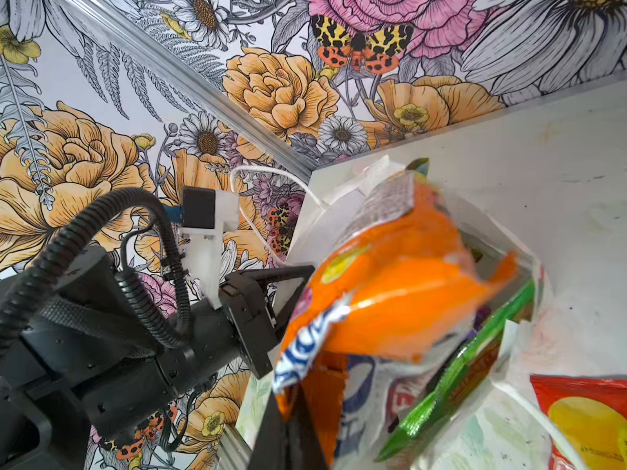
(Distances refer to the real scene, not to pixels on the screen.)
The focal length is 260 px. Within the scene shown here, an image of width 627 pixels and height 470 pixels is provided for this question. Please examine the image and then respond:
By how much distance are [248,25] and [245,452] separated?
835mm

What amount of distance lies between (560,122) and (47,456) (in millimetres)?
627

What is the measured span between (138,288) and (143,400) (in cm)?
7.7

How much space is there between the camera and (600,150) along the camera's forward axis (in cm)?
37.1

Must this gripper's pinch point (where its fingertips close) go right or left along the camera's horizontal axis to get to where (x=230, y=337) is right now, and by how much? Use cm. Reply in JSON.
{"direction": "left", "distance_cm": 5.5}

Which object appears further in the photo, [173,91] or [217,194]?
[173,91]

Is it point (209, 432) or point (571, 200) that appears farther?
point (209, 432)

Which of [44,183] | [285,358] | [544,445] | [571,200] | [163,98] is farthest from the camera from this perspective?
[163,98]

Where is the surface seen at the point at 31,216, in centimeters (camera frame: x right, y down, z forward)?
(-51.3, -3.3, 43.0)

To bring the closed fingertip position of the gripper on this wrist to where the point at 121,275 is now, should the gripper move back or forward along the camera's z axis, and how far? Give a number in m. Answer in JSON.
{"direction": "forward", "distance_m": 0.056}

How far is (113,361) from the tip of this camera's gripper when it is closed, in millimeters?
128

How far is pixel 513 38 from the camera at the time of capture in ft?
1.299

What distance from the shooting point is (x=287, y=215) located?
818mm

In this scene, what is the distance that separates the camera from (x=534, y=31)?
0.383m

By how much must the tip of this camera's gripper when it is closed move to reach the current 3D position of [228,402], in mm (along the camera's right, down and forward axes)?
(-220, 372, 584)

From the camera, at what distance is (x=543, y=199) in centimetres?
38.8

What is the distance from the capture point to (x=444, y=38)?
41.6cm

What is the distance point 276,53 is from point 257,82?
9.8cm

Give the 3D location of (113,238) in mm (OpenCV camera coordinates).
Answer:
(-422, 8, 513)

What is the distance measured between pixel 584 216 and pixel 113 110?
78.7cm

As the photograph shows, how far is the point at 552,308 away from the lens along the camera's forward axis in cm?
33.8

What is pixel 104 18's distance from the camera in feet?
1.639

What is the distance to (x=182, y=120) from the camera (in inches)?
24.07

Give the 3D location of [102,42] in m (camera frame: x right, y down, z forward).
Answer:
(-0.428, -0.364, 0.511)

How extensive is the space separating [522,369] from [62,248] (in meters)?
0.442

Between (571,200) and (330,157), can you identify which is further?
(330,157)

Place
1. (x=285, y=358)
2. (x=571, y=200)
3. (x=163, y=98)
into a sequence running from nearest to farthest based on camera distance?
1. (x=285, y=358)
2. (x=571, y=200)
3. (x=163, y=98)
